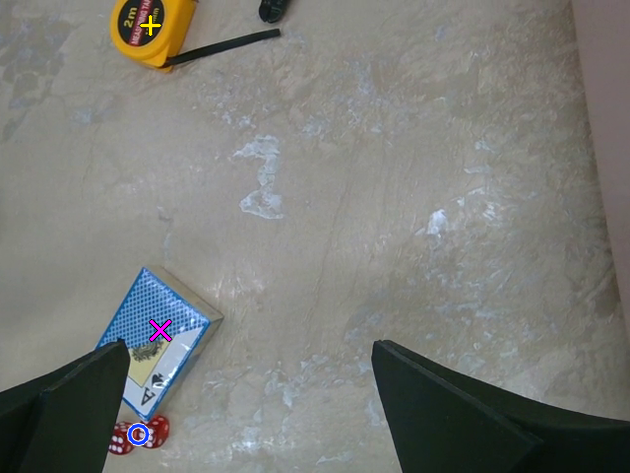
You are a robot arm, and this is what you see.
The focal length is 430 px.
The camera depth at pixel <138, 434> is 0.307 m.
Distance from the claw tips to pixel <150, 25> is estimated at 0.260 m.
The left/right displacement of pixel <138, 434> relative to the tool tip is 0.082 m to the left.
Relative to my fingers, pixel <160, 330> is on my left.
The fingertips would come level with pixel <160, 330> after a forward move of 0.096 m.
